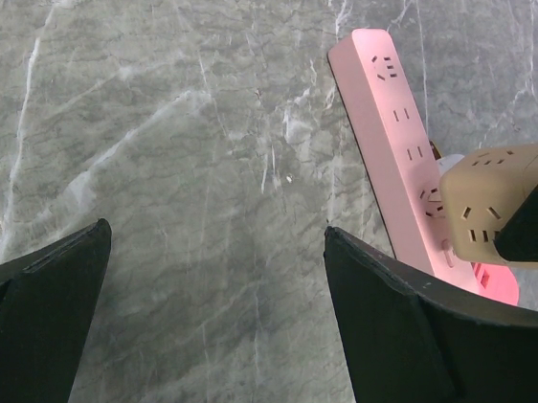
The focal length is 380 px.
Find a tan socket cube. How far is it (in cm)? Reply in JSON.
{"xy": [485, 188], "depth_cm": 19.7}
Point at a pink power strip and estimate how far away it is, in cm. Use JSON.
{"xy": [364, 61], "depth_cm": 25.0}
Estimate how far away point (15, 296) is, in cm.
8.6
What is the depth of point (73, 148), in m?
0.172
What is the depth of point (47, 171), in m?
0.164
